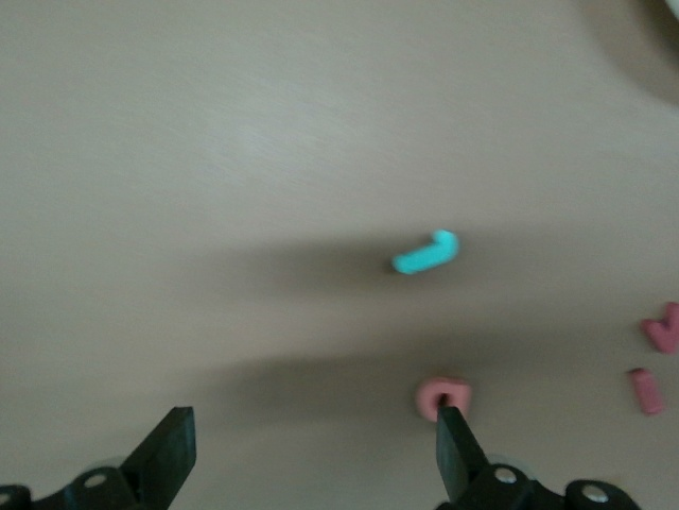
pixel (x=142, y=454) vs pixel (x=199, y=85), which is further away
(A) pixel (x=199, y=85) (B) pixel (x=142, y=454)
(A)
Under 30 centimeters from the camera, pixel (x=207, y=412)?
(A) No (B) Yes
(B)
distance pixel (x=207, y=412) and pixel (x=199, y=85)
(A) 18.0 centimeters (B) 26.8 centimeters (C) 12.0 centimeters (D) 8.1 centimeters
(A)
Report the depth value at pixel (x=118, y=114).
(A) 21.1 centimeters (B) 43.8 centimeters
(A)
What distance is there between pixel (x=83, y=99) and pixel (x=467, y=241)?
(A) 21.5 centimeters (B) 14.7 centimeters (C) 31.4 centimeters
(A)
